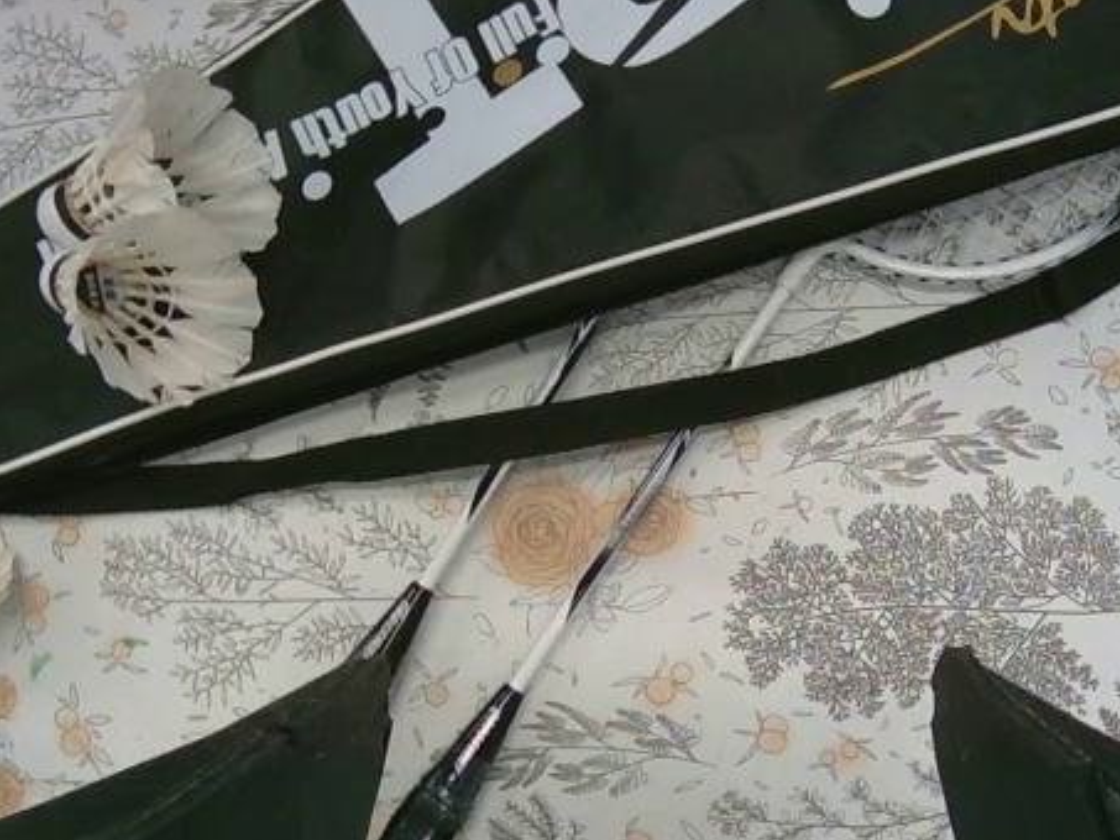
* **the white shuttlecock seen at (159, 302) measured width (centimetres):** 6.4
